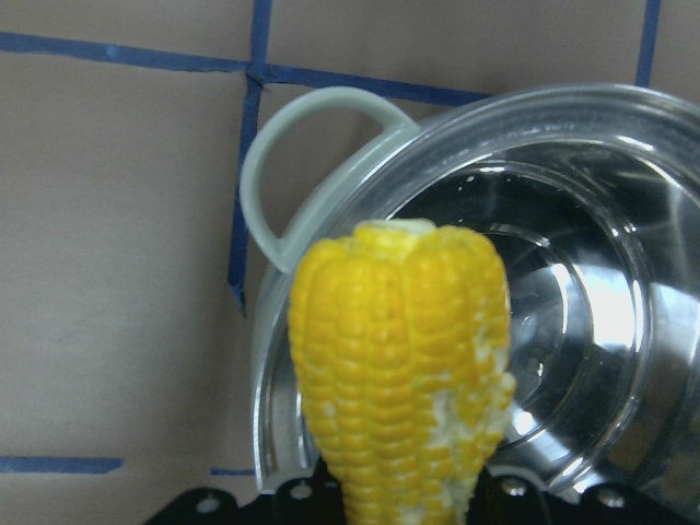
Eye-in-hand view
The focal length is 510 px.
[request] distance from pixel (387,20) to the round shiny stainless-steel pot at (613,306), in metres?
[reply] 0.212
[request] From this vantage point, how far off is pixel (387,20), in metres?
[reply] 0.298
[request] Please report the distance between the lens and pixel (572,327). [metres]
[reply] 0.304
[request] What's the camera's distance to the round shiny stainless-steel pot at (613,306), in metres?
[reply] 0.292
[request] What is the true 3D distance from pixel (385,277) to pixel (318,356), in metres?
[reply] 0.024
[request] Is pixel (42,246) or is pixel (249,156) the farther one from the camera?
[reply] pixel (42,246)
